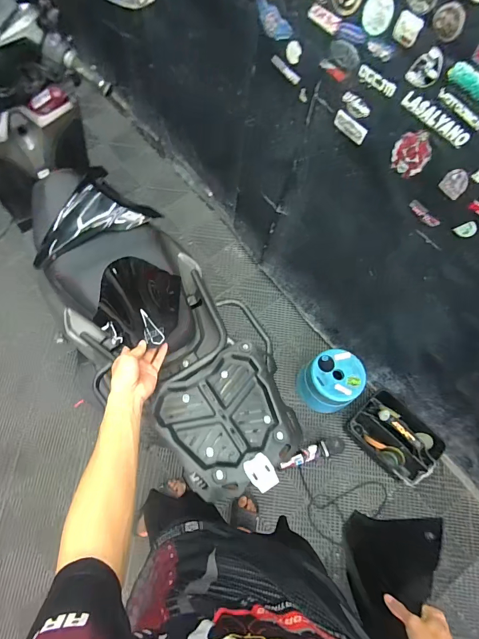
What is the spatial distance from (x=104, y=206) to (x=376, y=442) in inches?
54.24

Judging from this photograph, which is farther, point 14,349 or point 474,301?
point 14,349

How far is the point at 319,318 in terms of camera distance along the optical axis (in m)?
1.694

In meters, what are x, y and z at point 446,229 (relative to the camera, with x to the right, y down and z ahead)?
(0.534, -0.219, 1.036)

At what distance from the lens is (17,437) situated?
1.362 m

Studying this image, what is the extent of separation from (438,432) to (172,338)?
1364 millimetres

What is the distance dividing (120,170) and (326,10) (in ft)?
4.483

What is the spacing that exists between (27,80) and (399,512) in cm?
206.7

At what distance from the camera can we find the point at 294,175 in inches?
52.72

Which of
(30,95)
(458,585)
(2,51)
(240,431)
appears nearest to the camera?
(240,431)

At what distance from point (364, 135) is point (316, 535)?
4.607 feet

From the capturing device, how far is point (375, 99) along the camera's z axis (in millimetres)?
1011

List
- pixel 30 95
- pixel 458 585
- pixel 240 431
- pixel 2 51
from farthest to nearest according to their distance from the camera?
pixel 458 585
pixel 30 95
pixel 2 51
pixel 240 431

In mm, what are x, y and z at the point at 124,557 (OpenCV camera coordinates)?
(-139, 287, 367)

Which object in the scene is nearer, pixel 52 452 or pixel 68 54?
pixel 68 54

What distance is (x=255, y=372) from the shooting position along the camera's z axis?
2.305 feet

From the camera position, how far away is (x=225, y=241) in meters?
1.935

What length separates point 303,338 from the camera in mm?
1744

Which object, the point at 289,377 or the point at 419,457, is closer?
the point at 419,457

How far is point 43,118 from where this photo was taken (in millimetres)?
1212

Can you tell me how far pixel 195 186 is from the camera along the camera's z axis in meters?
2.052

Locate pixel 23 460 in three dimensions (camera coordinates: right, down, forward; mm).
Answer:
(-931, 614, 1332)

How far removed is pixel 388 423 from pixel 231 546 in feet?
3.792
